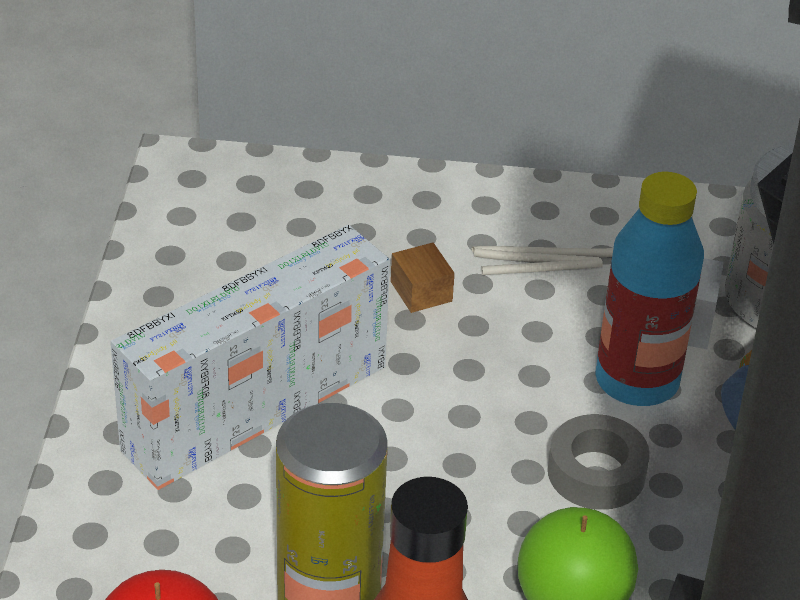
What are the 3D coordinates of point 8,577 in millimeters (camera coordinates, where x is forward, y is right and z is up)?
(1012, -206, -146)

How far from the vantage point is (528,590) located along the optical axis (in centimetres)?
98.2

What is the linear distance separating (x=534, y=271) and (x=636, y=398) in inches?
4.96

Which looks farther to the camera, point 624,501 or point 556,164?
point 556,164

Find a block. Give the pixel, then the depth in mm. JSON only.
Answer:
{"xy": [422, 277], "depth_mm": 1165}

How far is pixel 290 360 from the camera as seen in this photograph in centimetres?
107.4

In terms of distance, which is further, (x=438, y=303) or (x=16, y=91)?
(x=16, y=91)

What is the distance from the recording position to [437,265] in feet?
3.850

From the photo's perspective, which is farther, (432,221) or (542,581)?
(432,221)

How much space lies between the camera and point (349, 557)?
3.060 ft

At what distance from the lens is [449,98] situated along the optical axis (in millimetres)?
1556

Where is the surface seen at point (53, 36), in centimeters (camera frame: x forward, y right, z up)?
(248.4, -44.7, 34.0)

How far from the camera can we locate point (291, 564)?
0.945 metres

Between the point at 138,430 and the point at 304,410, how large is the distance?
157 mm

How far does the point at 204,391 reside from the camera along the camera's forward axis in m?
1.038

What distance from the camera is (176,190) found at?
1255mm

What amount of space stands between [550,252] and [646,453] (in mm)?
191

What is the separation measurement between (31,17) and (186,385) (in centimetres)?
158.8
